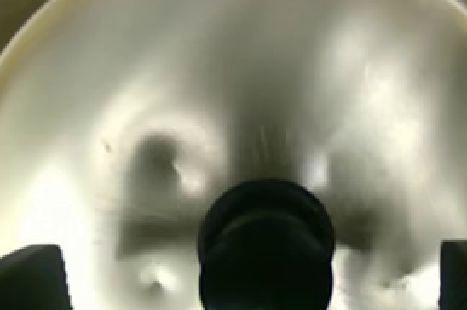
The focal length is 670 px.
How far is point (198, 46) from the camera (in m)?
0.146
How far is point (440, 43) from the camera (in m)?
0.149
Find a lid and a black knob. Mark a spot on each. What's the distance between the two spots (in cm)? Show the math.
Lid: at (270, 5), depth ≈ 14.7 cm
Black knob: at (266, 244), depth ≈ 12.2 cm
Offset in the image plane ≈ 4.7 cm
Depth offset = 14.7 - 12.2 = 2.5 cm
Straight-line distance = sqrt(offset in the image plane^2 + depth offset^2) = sqrt(4.7^2 + 2.5^2) = 5.3 cm
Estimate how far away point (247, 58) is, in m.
0.147
